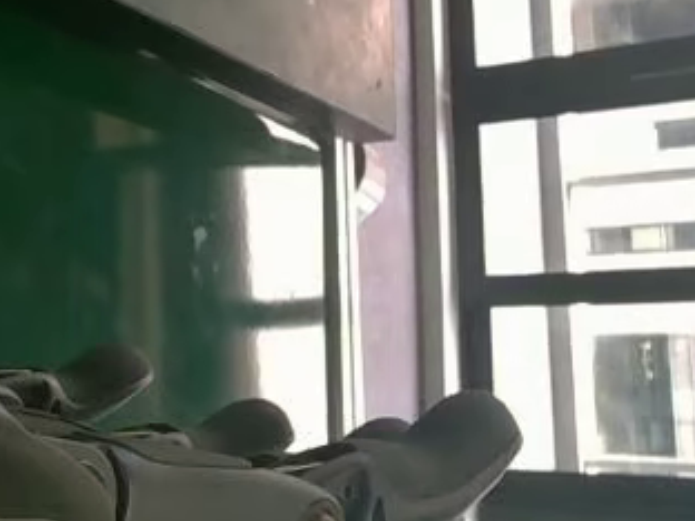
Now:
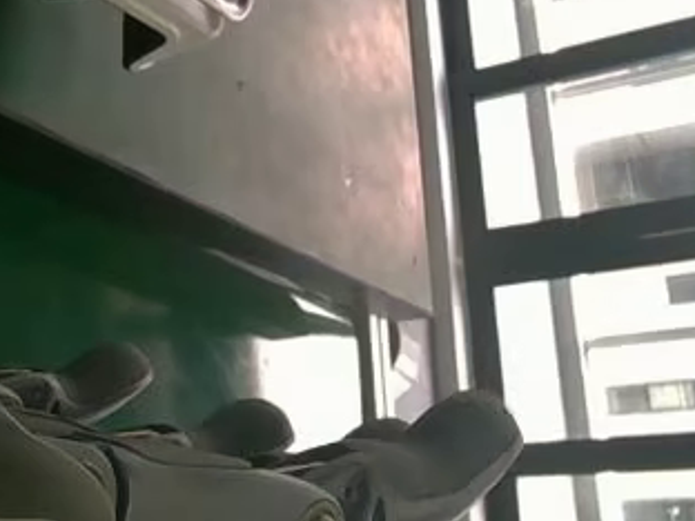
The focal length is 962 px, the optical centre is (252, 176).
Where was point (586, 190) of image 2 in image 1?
[583, 32]
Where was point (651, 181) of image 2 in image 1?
[649, 24]
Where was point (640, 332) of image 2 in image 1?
[624, 174]
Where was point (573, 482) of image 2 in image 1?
[547, 312]
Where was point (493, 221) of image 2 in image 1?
[483, 59]
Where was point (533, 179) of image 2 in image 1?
[527, 18]
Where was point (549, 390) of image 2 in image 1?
[529, 229]
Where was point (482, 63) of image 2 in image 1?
out of view
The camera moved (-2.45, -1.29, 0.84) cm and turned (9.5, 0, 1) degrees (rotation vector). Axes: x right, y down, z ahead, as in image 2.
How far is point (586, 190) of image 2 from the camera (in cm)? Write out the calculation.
Match in image 1: (583, 32)
Lens distortion: small
With the camera's turn undone = (583, 32) rotated by (-9.5, 0, -1) degrees = (578, 187)
Parallax in x = 578 − 586 = -8 px, too small to triangulate
Estimated depth ≈ 299.4 cm
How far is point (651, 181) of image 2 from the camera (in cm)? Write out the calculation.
Match in image 1: (649, 24)
Lens distortion: small
With the camera's turn undone = (649, 24) rotated by (-9.5, 0, -1) degrees = (643, 178)
Parallax in x = 643 − 651 = -8 px, too small to triangulate
Estimated depth ≈ 290.7 cm
